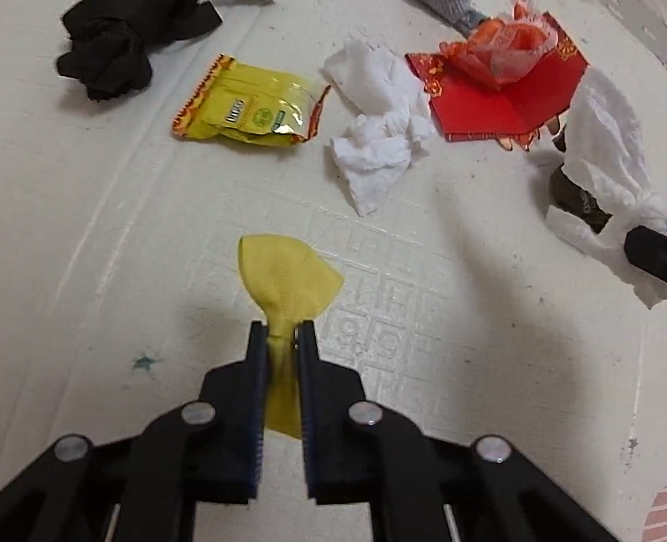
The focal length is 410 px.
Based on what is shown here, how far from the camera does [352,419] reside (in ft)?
0.251

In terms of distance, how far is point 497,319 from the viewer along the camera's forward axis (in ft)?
0.785

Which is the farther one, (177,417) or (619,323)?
(619,323)

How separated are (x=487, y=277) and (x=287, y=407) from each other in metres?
0.175

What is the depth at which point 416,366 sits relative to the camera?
21.8 centimetres

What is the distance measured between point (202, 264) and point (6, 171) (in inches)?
5.63

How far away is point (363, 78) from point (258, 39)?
0.286 ft

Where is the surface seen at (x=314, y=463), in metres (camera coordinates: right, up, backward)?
(-0.003, -0.036, -0.070)

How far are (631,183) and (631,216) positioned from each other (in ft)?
0.047

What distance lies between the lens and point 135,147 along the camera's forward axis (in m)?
0.212

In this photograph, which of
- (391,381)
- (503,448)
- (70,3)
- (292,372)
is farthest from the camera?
(70,3)

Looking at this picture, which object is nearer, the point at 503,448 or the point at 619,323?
the point at 503,448

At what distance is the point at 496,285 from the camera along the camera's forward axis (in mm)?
246

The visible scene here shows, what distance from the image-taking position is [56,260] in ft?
0.600

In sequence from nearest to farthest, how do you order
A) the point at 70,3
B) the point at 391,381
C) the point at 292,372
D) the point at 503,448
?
the point at 503,448, the point at 292,372, the point at 391,381, the point at 70,3

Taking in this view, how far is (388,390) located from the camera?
0.210 m

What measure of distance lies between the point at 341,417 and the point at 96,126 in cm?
22.7

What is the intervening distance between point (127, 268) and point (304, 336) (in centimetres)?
13.0

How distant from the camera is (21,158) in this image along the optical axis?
191mm

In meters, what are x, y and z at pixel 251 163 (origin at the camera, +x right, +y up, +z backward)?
(-0.047, 0.062, -0.228)

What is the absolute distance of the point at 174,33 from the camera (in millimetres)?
224

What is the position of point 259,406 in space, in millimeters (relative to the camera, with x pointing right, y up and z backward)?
(-15, -29, -82)

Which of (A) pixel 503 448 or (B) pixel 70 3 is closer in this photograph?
(A) pixel 503 448
